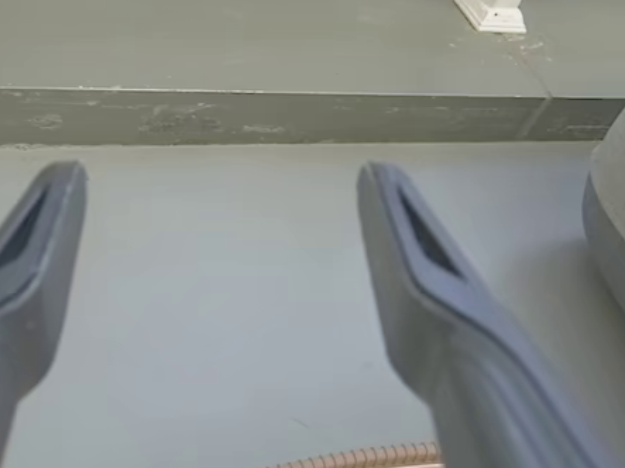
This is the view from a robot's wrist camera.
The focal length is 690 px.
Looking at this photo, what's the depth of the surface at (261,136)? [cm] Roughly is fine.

Close to 72 centimetres.

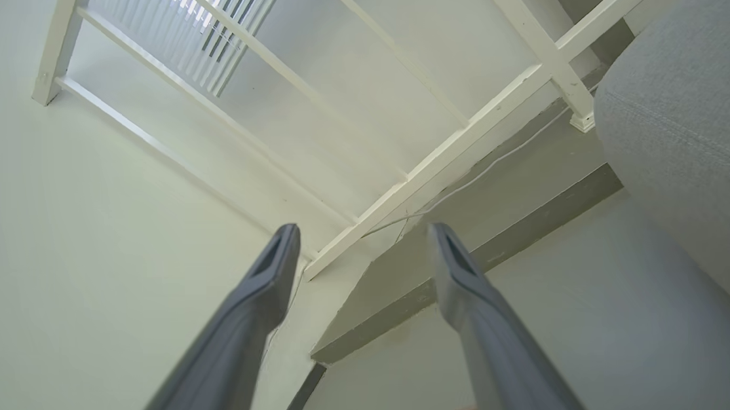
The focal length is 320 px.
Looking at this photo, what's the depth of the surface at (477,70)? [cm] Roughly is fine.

Close to 92 centimetres.

